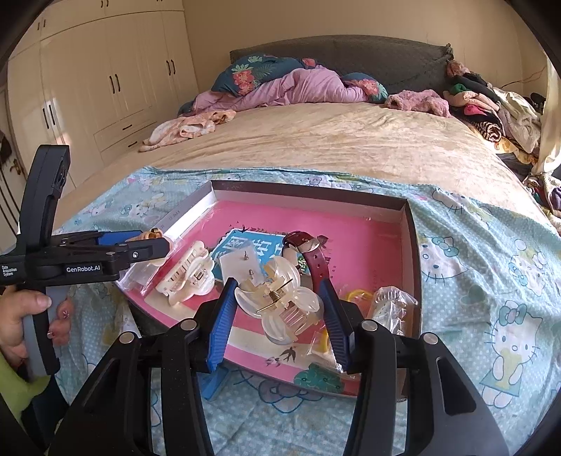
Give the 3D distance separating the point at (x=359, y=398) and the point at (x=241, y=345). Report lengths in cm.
13.4cm

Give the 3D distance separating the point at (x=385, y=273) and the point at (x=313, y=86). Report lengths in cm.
132.3cm

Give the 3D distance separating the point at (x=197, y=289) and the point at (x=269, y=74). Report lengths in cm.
141.5cm

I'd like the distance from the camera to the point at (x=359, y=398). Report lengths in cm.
4.7cm

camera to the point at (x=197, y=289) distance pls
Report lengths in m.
0.198m

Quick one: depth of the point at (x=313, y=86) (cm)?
111.6cm

